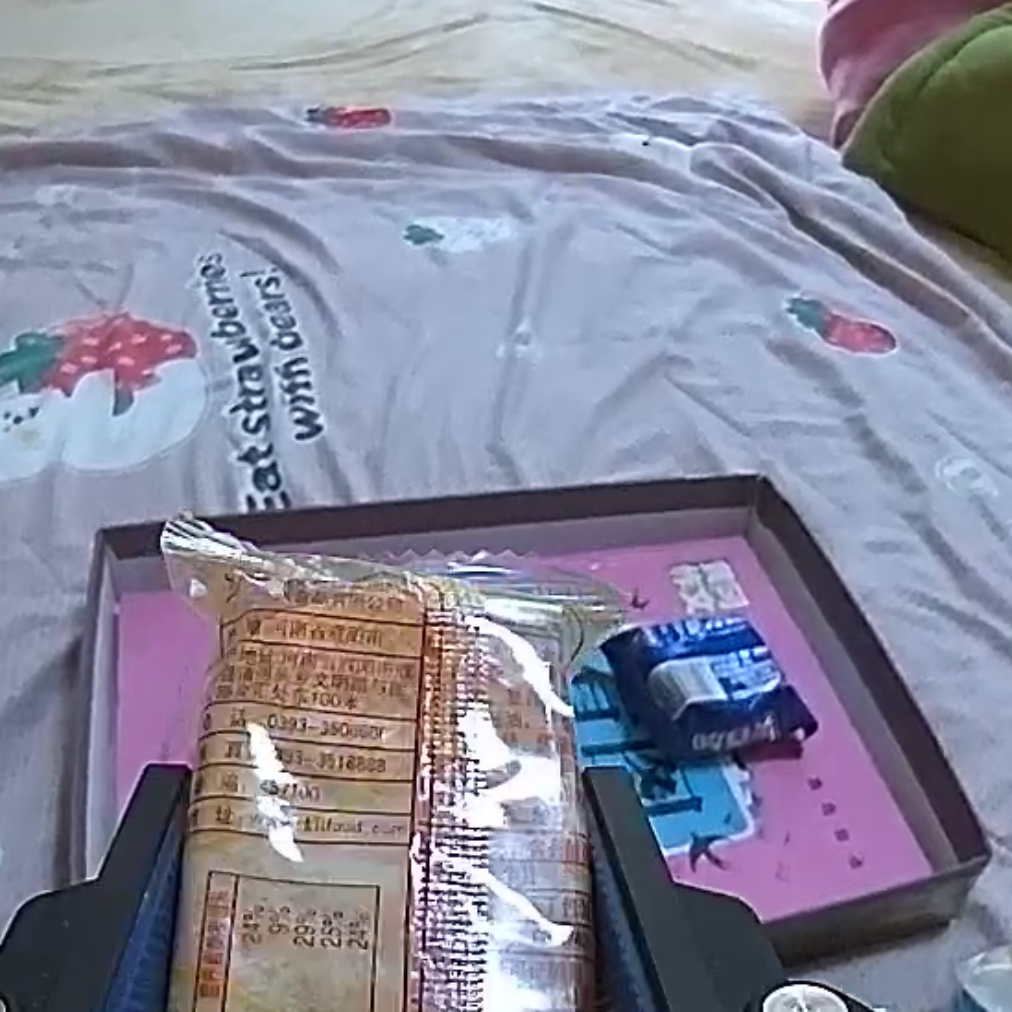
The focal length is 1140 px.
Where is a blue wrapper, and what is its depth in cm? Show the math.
Location: (706, 690)
Opposite edges: (624, 702), (781, 673)
Size in pixels = sqrt((781 - 624)^2 + (702 - 673)^2) = 160 px
Real size ≈ 6.1 cm
Distance = focal length * real size / size in pixels = 1140 * 6.1 / 160 = 43.5 cm
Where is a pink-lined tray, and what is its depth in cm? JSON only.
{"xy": [850, 839], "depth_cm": 37.6}
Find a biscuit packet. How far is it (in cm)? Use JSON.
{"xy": [378, 974], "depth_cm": 9.4}
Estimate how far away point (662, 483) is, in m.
0.501
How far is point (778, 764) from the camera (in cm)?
40.7
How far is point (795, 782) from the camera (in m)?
0.398
